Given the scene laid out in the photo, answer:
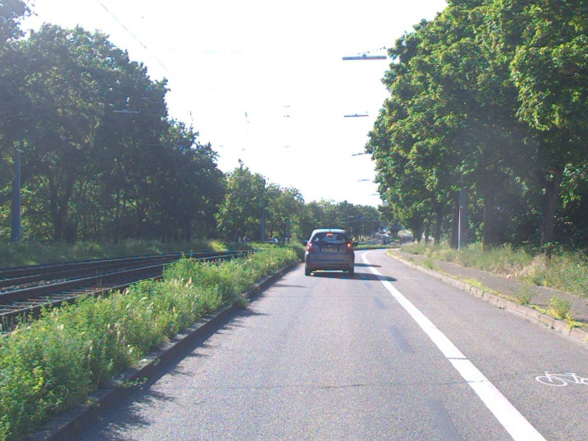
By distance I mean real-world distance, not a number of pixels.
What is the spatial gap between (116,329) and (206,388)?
1185 millimetres

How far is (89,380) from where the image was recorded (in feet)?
23.7

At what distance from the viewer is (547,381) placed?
8.90m

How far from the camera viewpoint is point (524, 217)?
51633 mm

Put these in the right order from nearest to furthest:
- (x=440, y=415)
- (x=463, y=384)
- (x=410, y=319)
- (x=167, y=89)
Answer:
(x=440, y=415), (x=463, y=384), (x=410, y=319), (x=167, y=89)

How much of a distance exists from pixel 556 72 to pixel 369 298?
6.52 m

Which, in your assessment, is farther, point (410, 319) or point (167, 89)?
point (167, 89)

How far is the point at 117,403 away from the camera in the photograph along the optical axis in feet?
24.4

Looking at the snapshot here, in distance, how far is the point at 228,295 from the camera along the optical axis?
1592 centimetres

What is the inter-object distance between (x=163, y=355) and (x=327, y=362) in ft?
5.99

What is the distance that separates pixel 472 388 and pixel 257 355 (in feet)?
9.78

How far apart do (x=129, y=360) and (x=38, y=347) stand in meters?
1.73

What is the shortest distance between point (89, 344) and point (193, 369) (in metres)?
1.97

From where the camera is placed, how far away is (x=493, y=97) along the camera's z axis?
26.2 m

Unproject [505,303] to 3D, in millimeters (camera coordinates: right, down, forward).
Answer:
(4573, 1702, 18347)

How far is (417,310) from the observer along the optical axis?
16.2 metres

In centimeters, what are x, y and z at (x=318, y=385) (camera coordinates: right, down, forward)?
(24, 154, 843)

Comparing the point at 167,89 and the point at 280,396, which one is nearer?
the point at 280,396

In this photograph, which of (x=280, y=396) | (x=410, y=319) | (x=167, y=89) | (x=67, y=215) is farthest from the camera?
(x=67, y=215)

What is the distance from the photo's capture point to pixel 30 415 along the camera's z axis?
5849 mm

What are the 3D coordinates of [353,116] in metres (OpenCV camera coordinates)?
(3.90, -6.45, 56.08)

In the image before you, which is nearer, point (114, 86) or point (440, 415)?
point (440, 415)

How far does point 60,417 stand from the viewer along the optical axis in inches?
252
